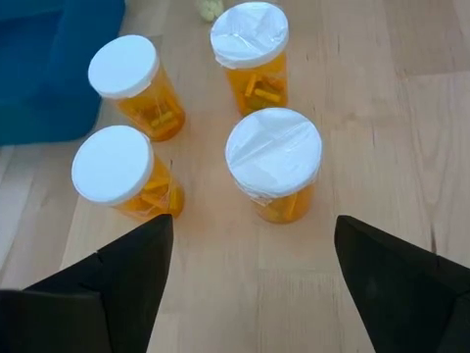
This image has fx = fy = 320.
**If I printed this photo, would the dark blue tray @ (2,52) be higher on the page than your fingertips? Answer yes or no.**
yes

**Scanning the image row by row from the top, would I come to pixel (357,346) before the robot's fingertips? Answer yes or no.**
no

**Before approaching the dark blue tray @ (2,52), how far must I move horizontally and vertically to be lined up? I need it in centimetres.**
25.3 centimetres left, 6.9 centimetres up

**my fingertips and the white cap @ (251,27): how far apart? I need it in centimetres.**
13.0 centimetres

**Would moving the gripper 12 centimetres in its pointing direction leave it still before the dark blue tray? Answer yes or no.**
yes

